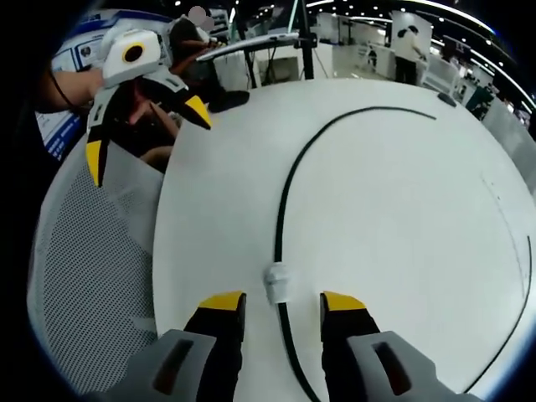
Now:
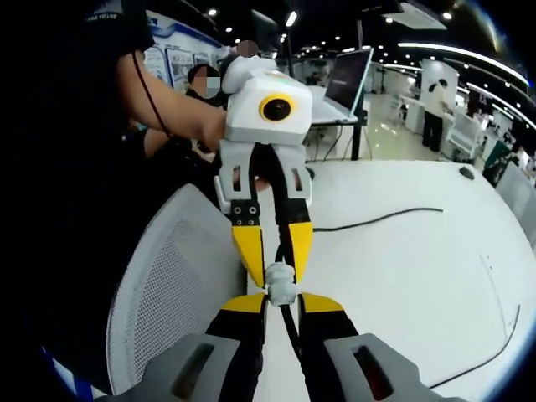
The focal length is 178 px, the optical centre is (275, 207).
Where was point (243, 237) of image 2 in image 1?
moved
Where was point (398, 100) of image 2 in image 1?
[366, 47]
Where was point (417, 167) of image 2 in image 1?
[385, 86]
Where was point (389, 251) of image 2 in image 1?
[354, 161]
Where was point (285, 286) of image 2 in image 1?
moved
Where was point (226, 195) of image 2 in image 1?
moved
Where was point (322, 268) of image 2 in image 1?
[248, 192]
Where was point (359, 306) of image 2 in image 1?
[311, 246]
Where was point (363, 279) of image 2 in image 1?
[313, 201]
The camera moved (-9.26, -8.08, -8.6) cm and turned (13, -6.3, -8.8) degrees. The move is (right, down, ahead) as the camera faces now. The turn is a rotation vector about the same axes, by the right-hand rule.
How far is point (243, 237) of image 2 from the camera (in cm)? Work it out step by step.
Same point in image 1: it moved, so can't triangulate
Depth by eye ≈ 12.5 cm
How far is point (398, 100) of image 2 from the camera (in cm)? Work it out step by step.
Same point in image 1: (366, 47)
Lens distortion: too large to triangulate
Depth by eye ≈ 284.8 cm
